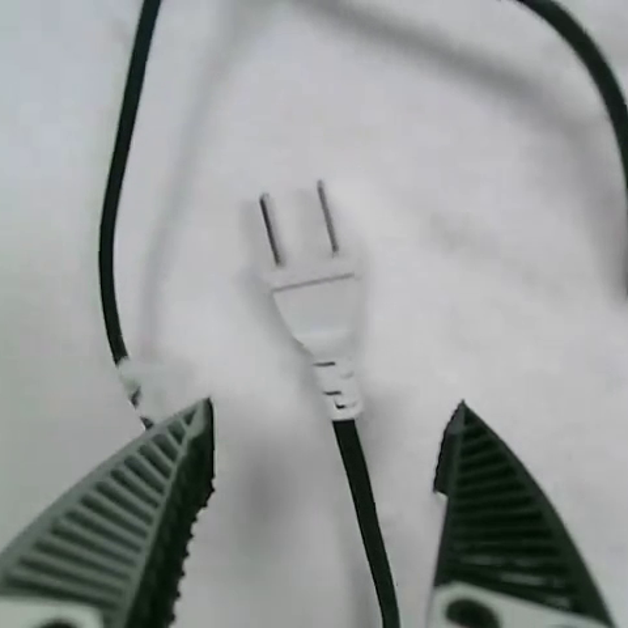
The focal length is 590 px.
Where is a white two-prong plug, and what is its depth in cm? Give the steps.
Pixel: (315, 293)
Endpoints: (283, 317), (360, 284)
Apparent size = √((360 - 283)² + (317 - 284)²) = 84 px
Physical size ≈ 1.9 cm
Distance from the camera = focal length × physical size / apparent size = 590 × 1.9 / 84 = 13.3 cm
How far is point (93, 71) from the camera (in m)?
0.133
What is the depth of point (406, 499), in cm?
15.1
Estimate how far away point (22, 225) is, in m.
0.149
